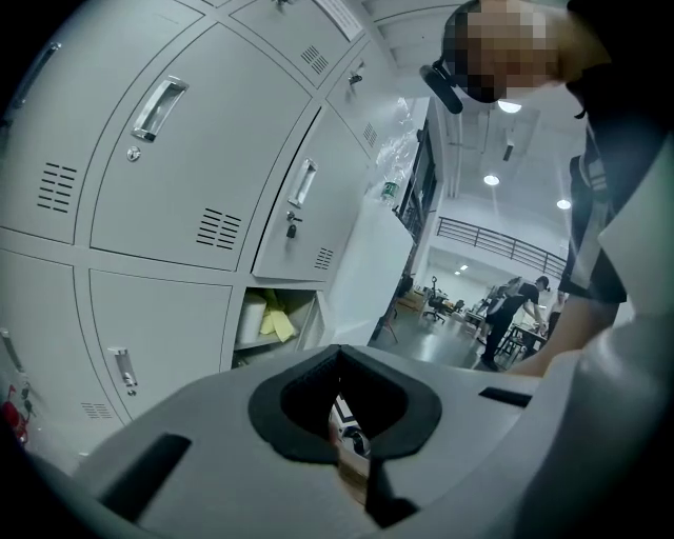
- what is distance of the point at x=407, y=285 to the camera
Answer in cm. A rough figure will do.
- 180cm.
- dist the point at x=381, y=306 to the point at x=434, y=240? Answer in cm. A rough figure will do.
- 473cm.
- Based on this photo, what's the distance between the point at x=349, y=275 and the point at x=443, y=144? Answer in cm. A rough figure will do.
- 498cm.
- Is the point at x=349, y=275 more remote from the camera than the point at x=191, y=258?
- Yes.
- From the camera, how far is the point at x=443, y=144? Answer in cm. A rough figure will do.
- 309cm.
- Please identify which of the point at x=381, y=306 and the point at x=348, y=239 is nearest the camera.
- The point at x=348, y=239.
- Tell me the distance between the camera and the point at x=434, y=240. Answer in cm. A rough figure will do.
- 450cm.
